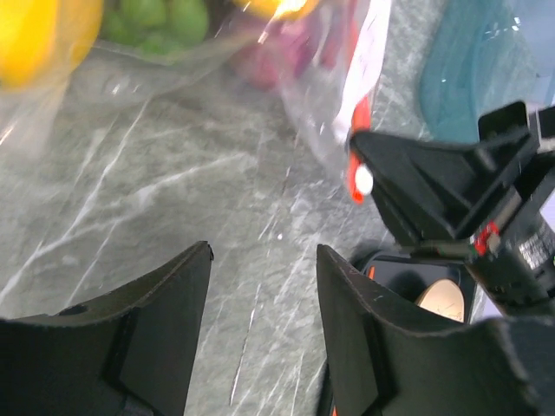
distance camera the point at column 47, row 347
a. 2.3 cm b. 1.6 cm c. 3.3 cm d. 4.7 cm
d. 4.7 cm
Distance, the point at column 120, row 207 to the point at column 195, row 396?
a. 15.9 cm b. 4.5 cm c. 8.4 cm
a. 15.9 cm
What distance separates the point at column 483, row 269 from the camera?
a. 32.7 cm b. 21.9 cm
b. 21.9 cm
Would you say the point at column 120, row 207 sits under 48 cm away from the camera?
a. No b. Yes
b. Yes
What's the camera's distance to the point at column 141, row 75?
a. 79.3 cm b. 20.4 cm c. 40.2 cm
b. 20.4 cm
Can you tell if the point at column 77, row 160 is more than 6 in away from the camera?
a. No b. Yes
b. Yes
